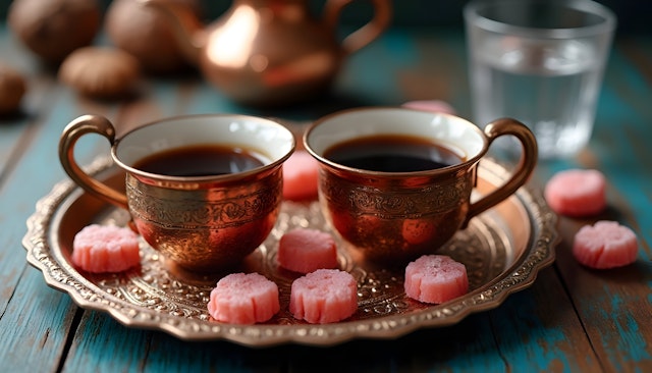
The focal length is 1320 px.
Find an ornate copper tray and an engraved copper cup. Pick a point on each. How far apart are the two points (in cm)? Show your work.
Ornate copper tray: at (382, 292), depth ≈ 50.3 cm
Engraved copper cup: at (192, 202), depth ≈ 48.5 cm
Difference in the image plane ≈ 7.9 cm
Depth difference = 50.3 − 48.5 = 1.8 cm
Distance = √(difference in the image plane² + depth difference²) = √(7.9² + 1.8²) = 8.1 cm
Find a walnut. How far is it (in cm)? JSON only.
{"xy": [100, 71], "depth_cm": 73.8}
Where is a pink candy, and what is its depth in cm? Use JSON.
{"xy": [243, 299], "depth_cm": 47.2}
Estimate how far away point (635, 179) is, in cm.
63.3
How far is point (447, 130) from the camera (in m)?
0.536
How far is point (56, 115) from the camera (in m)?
0.724
